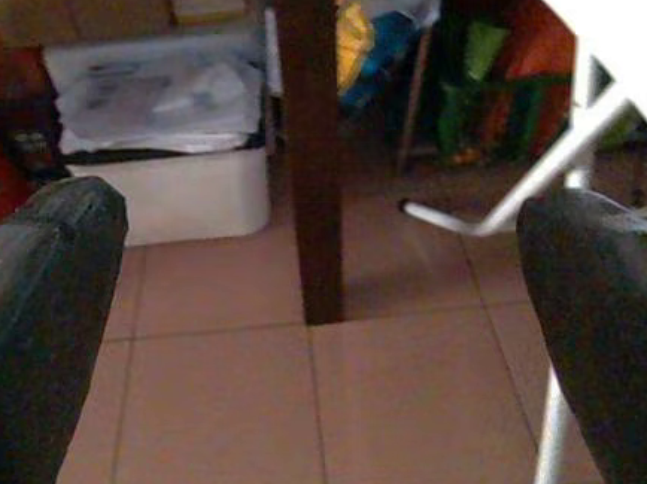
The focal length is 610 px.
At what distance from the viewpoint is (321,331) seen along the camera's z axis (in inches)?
38.54

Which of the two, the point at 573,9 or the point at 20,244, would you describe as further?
the point at 573,9

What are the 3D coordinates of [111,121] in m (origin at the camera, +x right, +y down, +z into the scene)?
(-0.344, -0.194, 0.944)

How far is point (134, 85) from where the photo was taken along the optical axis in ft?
3.29

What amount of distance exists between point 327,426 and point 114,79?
67.3 centimetres

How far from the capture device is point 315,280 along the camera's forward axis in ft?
2.93

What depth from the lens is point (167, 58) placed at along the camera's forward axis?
1040 mm

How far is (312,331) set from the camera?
3.213 feet

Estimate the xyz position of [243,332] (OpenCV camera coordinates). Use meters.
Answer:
(-0.131, 0.146, 0.983)

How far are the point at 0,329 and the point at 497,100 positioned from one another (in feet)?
3.42

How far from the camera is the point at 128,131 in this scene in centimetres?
92.4

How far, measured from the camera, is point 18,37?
101.2 centimetres

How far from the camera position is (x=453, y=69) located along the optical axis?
1.01m

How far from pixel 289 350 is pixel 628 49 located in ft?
2.67

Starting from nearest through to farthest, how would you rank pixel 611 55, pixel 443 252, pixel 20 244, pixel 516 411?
pixel 20 244 → pixel 611 55 → pixel 516 411 → pixel 443 252

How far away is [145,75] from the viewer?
102.6 cm

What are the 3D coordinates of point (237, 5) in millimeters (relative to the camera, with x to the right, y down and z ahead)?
(-155, -425, 1046)

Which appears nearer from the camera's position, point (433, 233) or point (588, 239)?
point (588, 239)

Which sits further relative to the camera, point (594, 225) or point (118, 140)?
point (118, 140)

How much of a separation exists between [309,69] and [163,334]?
1.800ft

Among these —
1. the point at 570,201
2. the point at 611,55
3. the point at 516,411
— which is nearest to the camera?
the point at 570,201

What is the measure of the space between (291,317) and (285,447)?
0.695 ft

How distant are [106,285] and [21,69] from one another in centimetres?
119.4
